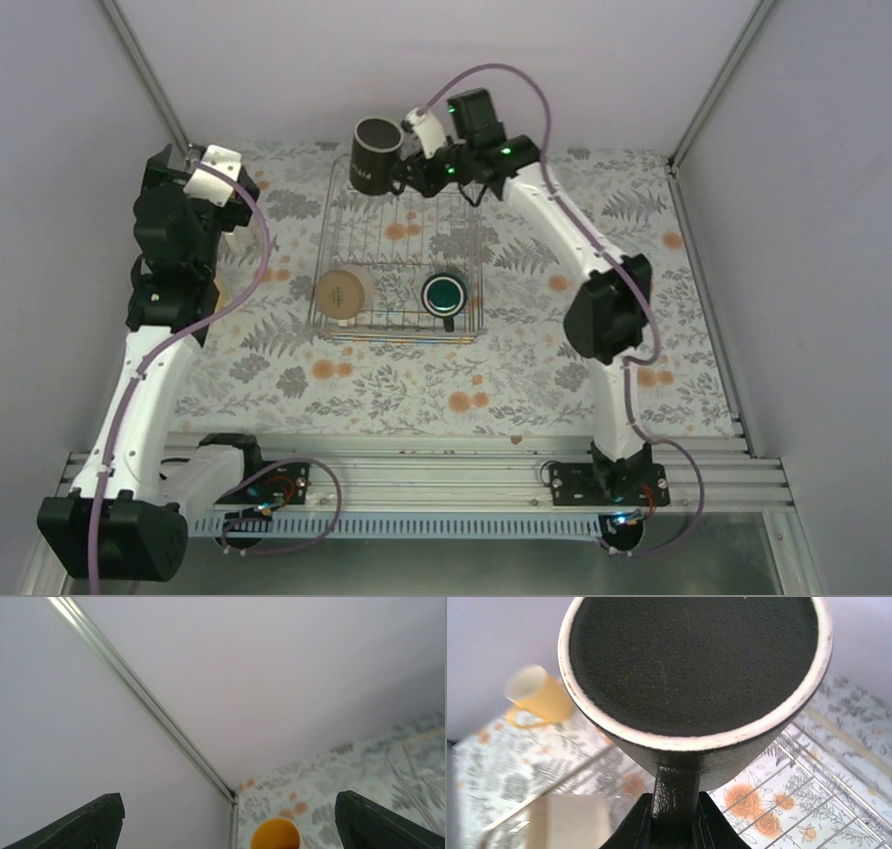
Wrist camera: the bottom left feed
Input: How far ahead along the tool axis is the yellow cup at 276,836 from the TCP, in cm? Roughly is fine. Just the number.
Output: 20
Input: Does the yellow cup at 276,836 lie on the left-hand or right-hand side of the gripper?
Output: right
